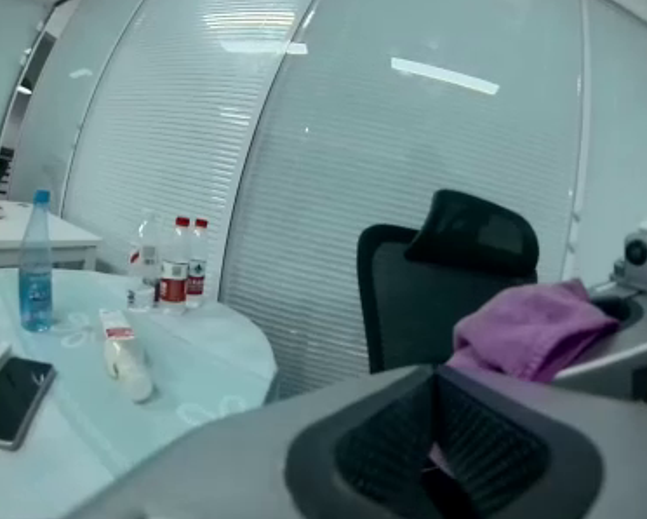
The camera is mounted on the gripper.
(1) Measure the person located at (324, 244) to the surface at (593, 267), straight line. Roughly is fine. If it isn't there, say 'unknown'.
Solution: unknown
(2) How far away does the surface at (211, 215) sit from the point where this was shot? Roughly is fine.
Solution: 83cm
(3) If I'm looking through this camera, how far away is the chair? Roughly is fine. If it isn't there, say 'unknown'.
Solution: 54cm
